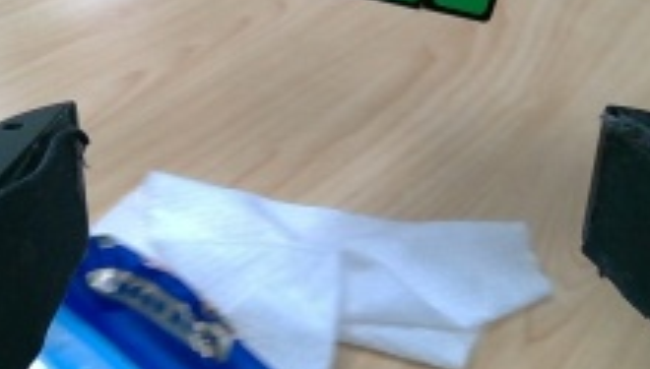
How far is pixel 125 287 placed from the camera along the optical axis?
19.7 centimetres

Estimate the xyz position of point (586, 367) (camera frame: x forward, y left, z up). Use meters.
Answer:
(0.221, -0.084, -0.059)

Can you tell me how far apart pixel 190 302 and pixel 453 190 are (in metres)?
0.133

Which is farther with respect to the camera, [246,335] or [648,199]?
[246,335]

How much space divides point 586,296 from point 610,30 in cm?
23.1

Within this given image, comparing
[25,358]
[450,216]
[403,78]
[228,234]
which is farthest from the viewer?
[403,78]

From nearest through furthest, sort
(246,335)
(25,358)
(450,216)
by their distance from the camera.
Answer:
1. (25,358)
2. (246,335)
3. (450,216)

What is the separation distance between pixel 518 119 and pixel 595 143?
1.43 inches

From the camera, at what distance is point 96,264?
19.9 centimetres

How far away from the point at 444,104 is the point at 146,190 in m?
0.157

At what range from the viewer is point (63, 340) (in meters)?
0.178

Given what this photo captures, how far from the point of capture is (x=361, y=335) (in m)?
0.220

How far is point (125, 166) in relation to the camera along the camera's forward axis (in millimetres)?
268

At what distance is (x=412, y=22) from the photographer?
395mm

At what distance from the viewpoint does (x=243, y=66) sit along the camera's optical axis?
0.338 metres

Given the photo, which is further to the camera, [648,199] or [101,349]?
[101,349]

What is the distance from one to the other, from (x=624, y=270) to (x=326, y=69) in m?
0.263

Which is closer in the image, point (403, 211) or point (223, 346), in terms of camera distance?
point (223, 346)

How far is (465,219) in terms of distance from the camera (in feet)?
0.877

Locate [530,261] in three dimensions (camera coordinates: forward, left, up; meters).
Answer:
(0.253, -0.077, -0.028)

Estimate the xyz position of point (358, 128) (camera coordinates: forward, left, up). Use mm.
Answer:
(306, -16, 27)

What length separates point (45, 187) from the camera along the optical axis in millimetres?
83

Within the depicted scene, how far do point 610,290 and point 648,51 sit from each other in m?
0.207
